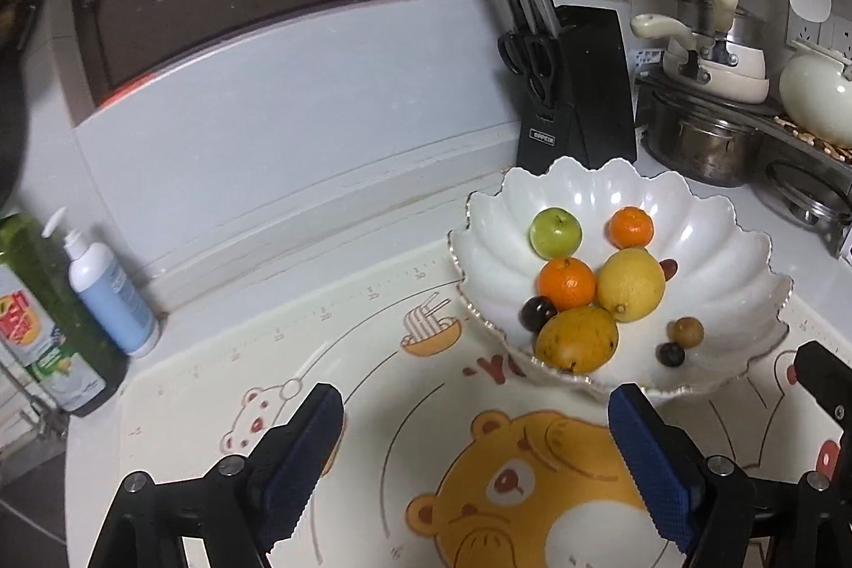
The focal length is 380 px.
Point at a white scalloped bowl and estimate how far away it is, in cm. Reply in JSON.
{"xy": [726, 284], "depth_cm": 30.0}
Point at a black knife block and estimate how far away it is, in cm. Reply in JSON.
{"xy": [588, 125], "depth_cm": 41.3}
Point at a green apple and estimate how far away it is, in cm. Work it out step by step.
Position in the image: (554, 234)
Edge pixels: (529, 236), (581, 228)
Span in pixels = sqrt((581 - 529)**2 + (236 - 228)**2) = 53 px
Physical span ~ 4.8 cm
Depth = focal length * physical span / span in pixels = 380 * 4.8 / 53 = 34.4 cm
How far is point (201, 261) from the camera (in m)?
0.352
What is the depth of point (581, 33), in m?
0.331
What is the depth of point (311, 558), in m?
0.179
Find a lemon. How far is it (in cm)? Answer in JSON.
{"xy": [629, 279], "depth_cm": 26.7}
